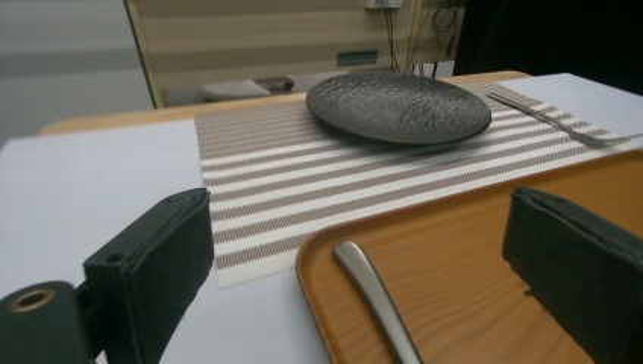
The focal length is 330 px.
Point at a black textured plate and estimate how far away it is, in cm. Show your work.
Position in the image: (396, 108)
Opposite edges: (308, 97), (490, 119)
Size in pixels = sqrt((490 - 308)^2 + (119 - 97)^2) = 183 px
Actual size ≈ 19.9 cm
Depth = focal length * actual size / size in pixels = 330 * 19.9 / 183 = 35.9 cm
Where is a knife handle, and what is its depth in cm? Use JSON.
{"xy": [351, 258], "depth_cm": 20.0}
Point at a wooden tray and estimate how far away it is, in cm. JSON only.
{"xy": [431, 243], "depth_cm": 22.0}
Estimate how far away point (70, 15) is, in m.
1.043
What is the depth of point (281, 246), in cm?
21.8
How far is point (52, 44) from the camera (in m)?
1.059
